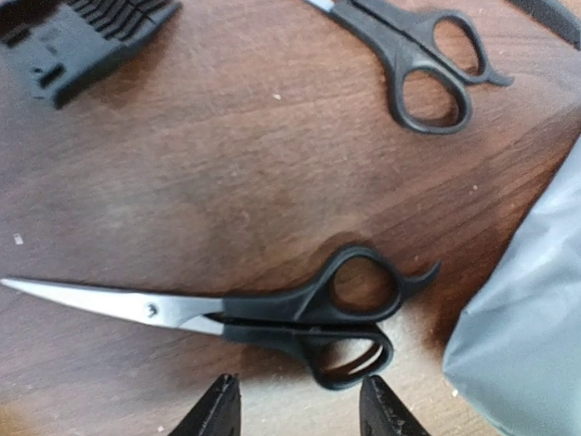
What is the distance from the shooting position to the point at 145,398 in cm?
10.0

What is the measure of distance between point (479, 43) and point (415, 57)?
1.35 inches

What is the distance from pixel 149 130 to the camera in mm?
89

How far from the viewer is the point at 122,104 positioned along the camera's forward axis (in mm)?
86

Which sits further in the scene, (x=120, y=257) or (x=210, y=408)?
(x=120, y=257)

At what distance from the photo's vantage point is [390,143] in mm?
97

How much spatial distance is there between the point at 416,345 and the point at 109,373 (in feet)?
0.398

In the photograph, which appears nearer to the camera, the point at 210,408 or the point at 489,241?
the point at 210,408

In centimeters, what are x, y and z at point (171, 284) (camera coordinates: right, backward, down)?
(-3.9, -9.6, 2.1)

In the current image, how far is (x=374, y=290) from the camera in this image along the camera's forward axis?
10.3cm

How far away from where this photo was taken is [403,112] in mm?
93

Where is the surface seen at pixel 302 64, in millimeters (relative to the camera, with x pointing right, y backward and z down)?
(4, -91, -49)

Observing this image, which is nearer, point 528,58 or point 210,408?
point 210,408

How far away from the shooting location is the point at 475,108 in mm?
99

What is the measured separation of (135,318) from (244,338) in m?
0.039

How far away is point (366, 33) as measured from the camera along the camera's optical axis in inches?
3.43

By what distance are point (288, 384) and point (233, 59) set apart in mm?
114
